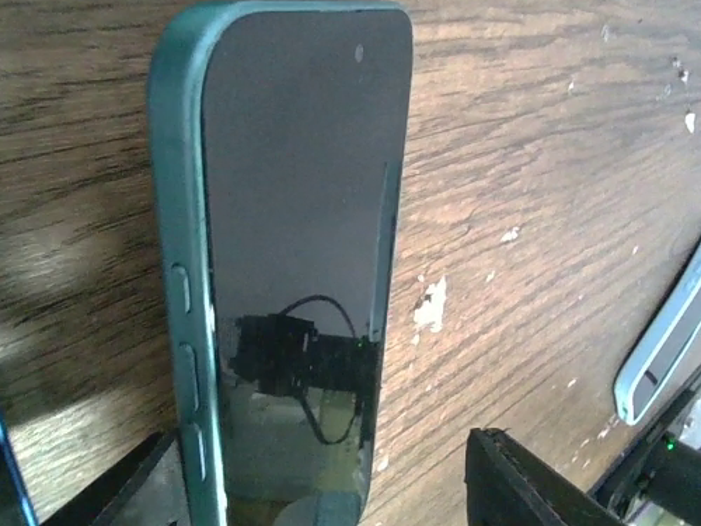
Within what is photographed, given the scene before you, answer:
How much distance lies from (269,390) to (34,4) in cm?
7.0

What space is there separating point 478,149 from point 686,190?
0.227 m

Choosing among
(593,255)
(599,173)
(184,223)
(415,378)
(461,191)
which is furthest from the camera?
(593,255)

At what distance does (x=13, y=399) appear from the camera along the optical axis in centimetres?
8.9

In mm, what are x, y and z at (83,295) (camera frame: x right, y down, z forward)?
(-46, 6, 92)

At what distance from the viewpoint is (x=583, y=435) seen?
1.188 feet

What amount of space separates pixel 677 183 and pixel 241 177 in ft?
0.995

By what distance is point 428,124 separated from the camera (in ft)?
0.461

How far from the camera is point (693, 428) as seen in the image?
26.23 inches

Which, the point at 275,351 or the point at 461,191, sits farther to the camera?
the point at 461,191

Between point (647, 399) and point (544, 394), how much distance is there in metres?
0.172

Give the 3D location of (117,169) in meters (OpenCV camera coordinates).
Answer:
(-0.038, -0.015, 0.088)

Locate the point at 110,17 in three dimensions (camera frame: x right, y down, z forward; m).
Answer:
(-0.036, -0.037, 0.080)

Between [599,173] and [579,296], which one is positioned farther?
[579,296]

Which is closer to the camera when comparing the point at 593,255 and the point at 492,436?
the point at 492,436

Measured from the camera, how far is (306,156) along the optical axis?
0.088 meters

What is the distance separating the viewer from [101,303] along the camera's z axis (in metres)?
0.095

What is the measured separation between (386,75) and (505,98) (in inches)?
2.89

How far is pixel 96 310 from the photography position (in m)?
0.094

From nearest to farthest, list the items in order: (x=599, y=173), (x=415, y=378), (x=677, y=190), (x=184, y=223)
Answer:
(x=184, y=223)
(x=415, y=378)
(x=599, y=173)
(x=677, y=190)

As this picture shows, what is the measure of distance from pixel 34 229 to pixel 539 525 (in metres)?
0.082

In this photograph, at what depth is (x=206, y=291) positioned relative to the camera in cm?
7.8

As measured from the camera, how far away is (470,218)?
0.559 feet
